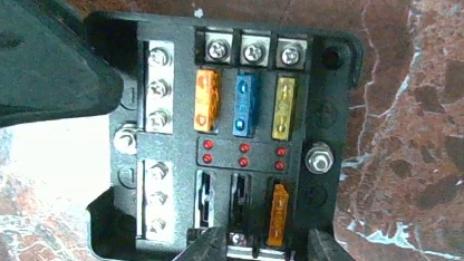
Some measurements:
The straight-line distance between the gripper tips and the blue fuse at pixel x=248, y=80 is 52 millimetres.
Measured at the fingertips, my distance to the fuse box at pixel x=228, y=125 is 39 millimetres.
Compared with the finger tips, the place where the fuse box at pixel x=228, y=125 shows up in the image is higher.
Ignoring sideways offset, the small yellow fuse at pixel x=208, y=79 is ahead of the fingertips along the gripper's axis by 32 millimetres.
